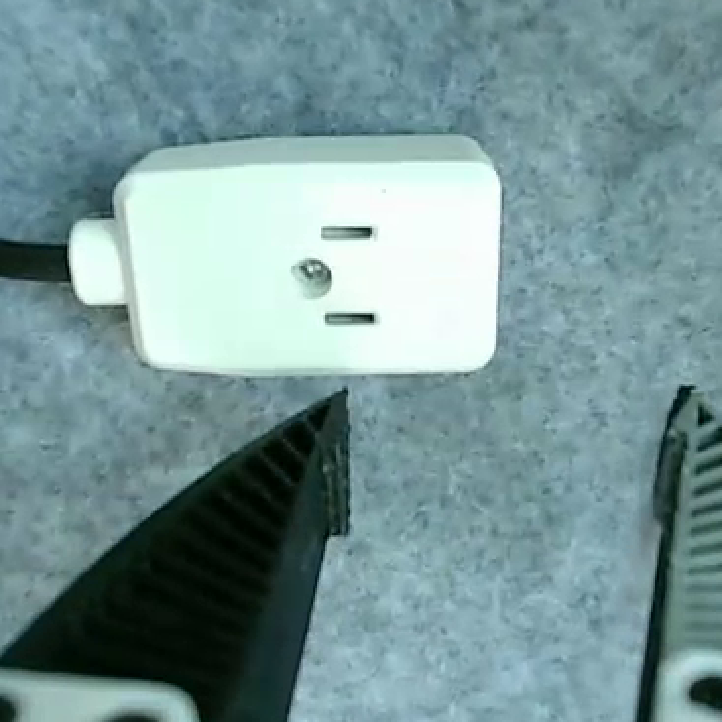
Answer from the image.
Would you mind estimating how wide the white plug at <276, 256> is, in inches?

I'd estimate 1.2in.

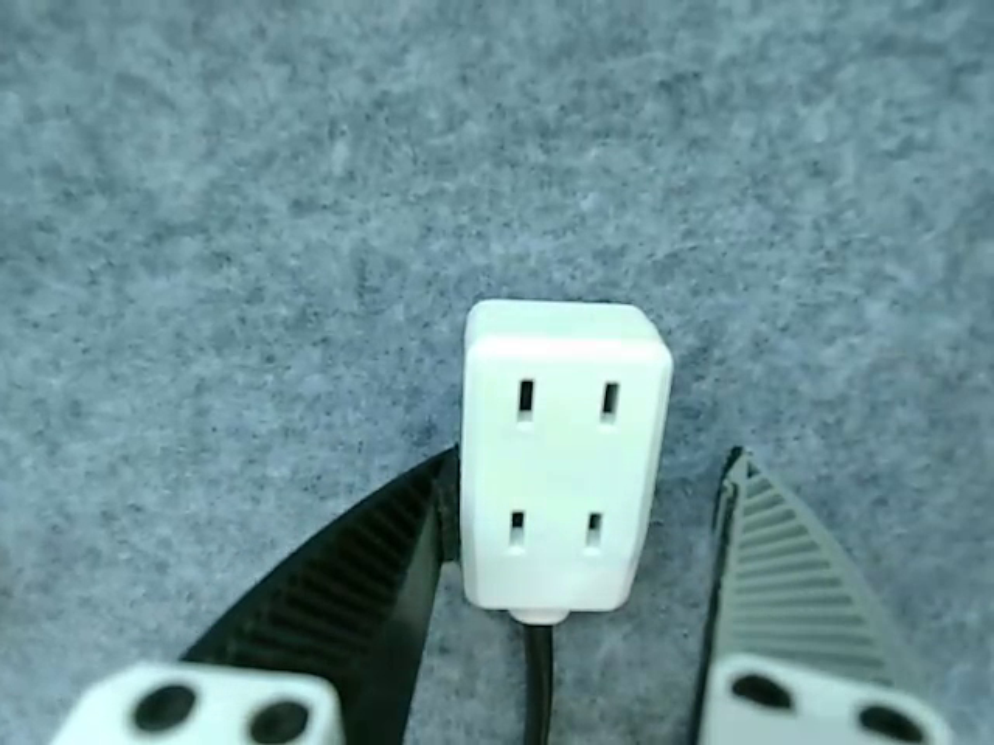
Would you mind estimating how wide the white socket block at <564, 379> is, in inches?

I'd estimate 1.2in.

